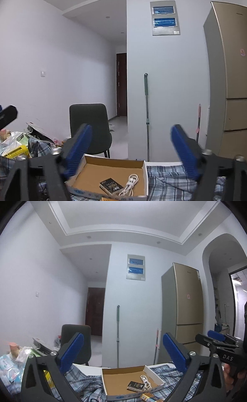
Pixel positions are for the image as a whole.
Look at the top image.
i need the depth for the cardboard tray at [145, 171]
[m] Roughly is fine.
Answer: Around 0.39 meters.
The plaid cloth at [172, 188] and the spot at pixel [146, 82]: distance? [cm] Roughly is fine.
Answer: Looks like 119 centimeters.
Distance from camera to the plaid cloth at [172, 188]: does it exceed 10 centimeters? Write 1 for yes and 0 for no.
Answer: 1
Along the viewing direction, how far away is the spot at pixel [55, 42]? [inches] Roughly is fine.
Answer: The camera is 71 inches from the spot at pixel [55, 42].
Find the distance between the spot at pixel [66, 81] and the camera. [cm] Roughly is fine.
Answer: Approximately 220 centimeters.
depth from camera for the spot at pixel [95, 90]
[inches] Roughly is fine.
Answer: 126 inches, roughly.
